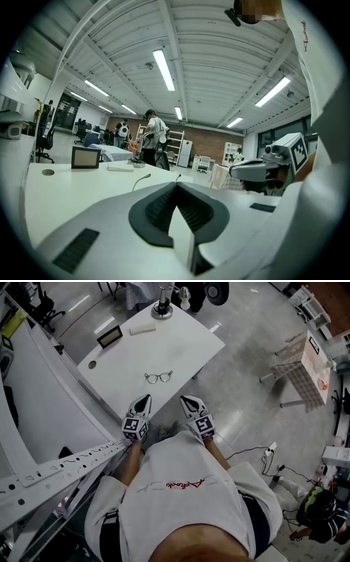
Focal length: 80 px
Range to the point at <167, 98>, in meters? Around 3.25 metres
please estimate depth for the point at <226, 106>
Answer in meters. Around 2.84 metres
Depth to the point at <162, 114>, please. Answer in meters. Around 4.79 metres
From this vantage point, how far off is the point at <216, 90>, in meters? Around 2.18 metres
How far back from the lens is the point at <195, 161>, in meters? Around 4.41 metres
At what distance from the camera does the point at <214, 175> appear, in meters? Around 1.67 metres
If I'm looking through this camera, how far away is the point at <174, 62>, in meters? Around 1.53 metres
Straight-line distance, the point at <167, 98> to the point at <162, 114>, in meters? Around 1.61 metres
